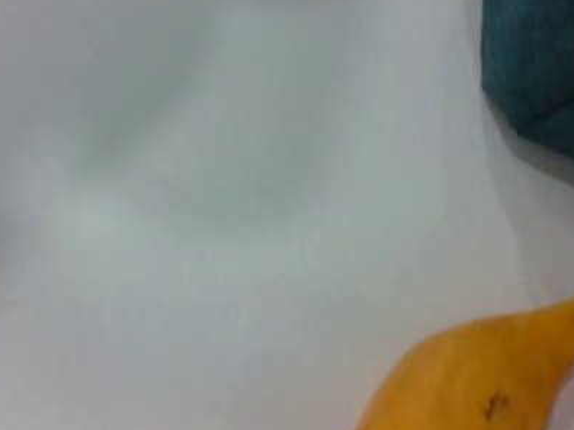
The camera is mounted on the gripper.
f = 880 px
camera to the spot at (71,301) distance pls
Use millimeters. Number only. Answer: 252
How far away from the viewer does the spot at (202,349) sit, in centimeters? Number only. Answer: 24.8
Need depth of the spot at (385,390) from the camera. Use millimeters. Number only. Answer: 223
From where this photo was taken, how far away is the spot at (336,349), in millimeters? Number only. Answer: 249
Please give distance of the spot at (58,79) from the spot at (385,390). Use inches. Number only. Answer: 5.8
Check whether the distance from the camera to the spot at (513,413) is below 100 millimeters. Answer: No.
